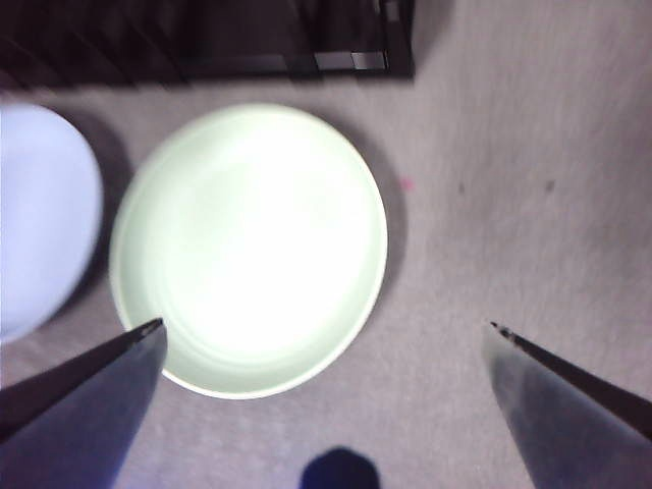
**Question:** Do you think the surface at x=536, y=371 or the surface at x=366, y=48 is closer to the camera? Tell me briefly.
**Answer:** Should be the surface at x=536, y=371.

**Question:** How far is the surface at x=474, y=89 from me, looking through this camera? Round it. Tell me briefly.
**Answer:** 32 cm or so.

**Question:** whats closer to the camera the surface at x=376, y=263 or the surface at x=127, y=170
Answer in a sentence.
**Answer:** Pretty sure it's the surface at x=376, y=263.

